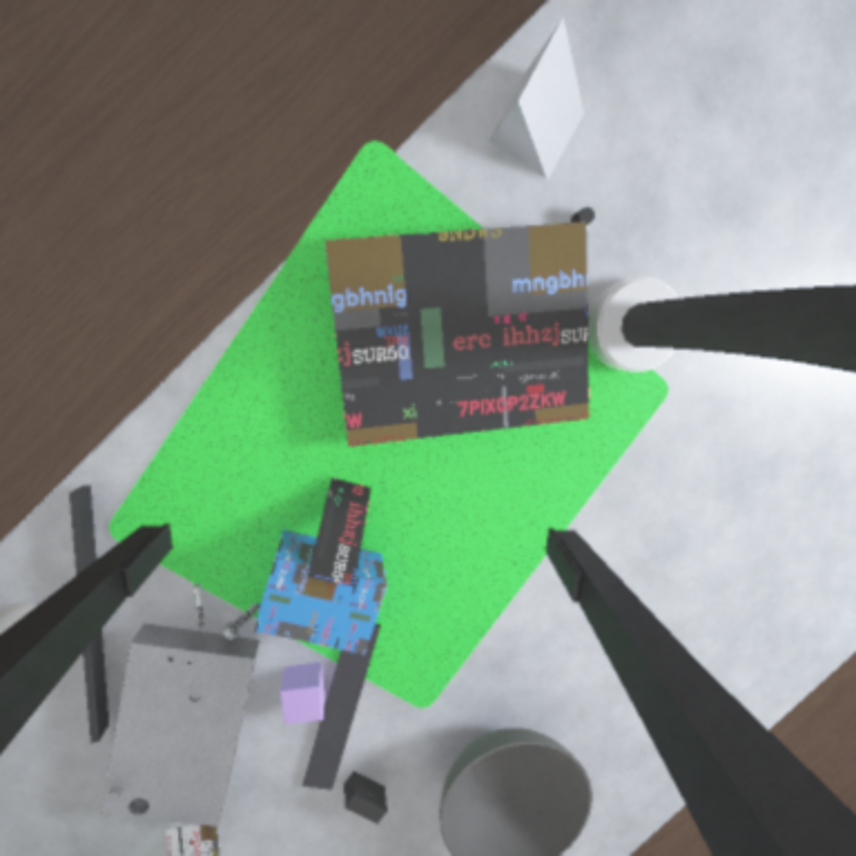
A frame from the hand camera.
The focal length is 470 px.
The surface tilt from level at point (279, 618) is 0°.
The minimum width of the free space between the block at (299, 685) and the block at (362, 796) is 10.5 centimetres.
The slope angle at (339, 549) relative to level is 46°.
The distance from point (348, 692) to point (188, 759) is 16.6 centimetres.
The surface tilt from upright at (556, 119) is 42°.
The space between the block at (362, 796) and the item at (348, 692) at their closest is 1.2 centimetres.
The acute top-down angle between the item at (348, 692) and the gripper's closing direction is 75°.
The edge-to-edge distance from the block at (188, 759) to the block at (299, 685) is 3.0 centimetres.
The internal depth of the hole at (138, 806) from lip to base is 0.9 centimetres.
